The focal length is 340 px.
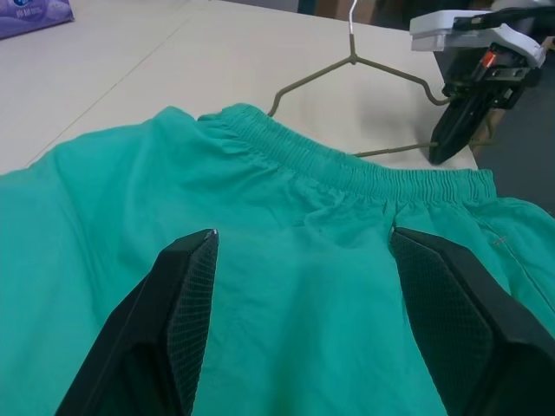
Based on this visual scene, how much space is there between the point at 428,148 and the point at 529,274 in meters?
0.163

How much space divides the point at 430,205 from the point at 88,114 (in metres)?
0.299

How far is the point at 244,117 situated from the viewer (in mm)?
270

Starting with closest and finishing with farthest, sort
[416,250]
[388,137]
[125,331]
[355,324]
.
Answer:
[125,331] → [416,250] → [355,324] → [388,137]

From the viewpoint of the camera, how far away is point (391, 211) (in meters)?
0.240

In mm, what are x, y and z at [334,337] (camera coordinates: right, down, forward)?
(26, 59, 156)

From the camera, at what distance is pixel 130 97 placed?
0.336 m

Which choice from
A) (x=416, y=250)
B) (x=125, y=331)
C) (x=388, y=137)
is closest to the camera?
(x=125, y=331)

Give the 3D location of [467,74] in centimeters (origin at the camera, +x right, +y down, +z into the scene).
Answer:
(15.1, -10.7, 26.8)

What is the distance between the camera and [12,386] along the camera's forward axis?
0.449ft

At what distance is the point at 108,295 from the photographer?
17.5 centimetres

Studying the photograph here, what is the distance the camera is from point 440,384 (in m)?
0.073

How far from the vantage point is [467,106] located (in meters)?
0.278

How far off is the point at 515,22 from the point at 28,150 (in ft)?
1.221

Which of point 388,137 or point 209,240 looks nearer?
point 209,240

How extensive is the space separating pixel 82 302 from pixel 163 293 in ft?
0.419

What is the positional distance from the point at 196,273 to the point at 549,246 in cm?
23.4

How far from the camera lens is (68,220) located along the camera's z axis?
0.644ft

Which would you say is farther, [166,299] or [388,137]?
[388,137]

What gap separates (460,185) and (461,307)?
218mm

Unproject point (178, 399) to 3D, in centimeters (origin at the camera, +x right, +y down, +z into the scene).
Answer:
(-1.9, 3.7, 6.5)

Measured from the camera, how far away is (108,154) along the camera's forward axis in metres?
0.229
